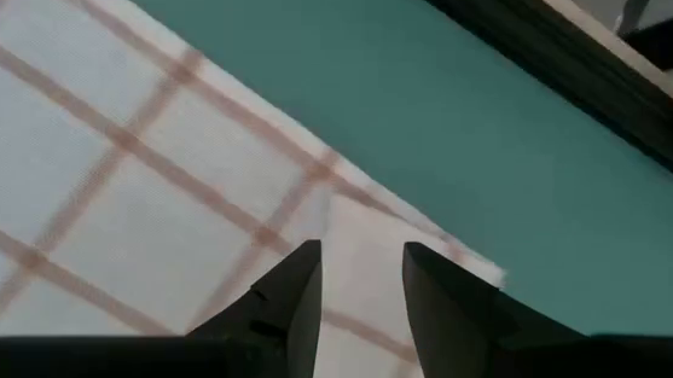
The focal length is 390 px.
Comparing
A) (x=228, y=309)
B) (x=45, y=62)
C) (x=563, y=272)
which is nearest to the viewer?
(x=228, y=309)

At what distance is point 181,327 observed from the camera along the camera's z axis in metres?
0.162

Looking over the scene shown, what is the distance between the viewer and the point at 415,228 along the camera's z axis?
185 millimetres

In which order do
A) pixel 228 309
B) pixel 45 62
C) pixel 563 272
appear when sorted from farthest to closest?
pixel 563 272
pixel 45 62
pixel 228 309

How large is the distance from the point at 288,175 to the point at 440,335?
10.5 cm

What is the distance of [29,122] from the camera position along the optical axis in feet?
0.484

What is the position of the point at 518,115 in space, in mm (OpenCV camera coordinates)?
(90, -36, 196)

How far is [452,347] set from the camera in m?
0.077

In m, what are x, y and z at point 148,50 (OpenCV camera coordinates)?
(-0.076, -0.056, 0.156)

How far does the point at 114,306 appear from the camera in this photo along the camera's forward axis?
0.512 ft

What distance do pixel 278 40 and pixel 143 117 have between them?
2.56 inches

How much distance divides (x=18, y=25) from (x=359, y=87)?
136 mm

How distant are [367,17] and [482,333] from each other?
0.152 m

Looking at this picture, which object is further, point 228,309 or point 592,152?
point 592,152

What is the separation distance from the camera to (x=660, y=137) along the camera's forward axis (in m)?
0.210

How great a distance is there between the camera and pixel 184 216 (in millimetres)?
161

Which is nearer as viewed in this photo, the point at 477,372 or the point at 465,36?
the point at 477,372

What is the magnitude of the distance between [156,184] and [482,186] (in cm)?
14.8

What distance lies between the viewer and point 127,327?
158 mm

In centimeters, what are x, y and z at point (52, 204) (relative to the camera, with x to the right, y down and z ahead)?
(-11.2, 0.6, 15.0)

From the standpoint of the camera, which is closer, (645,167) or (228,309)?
(228,309)

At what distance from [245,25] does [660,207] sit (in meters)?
0.235

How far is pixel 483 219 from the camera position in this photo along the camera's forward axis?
193 millimetres
